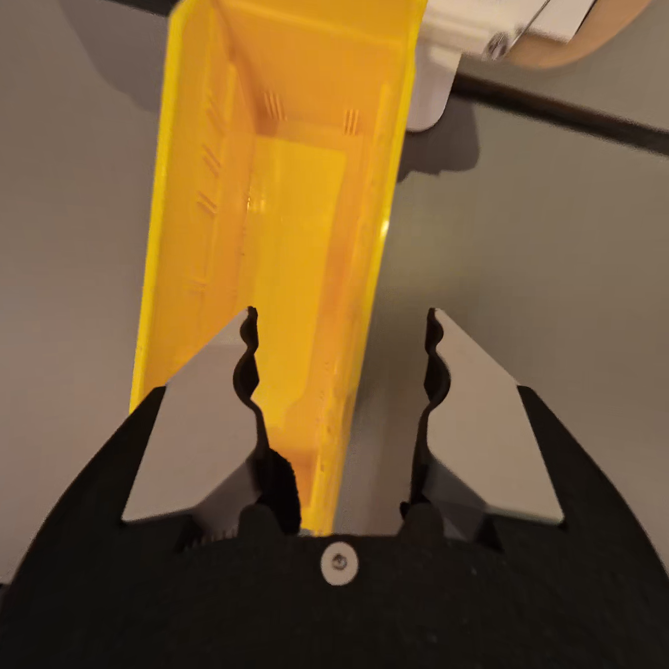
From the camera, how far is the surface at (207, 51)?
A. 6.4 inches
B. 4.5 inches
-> A
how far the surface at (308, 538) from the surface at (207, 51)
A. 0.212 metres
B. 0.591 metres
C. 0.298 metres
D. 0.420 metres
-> A
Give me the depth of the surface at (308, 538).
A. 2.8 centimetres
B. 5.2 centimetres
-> B
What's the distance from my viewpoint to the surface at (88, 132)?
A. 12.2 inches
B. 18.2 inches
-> A
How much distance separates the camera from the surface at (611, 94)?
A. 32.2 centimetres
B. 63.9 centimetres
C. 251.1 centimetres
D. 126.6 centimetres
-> A
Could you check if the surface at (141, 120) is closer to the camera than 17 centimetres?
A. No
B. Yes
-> A
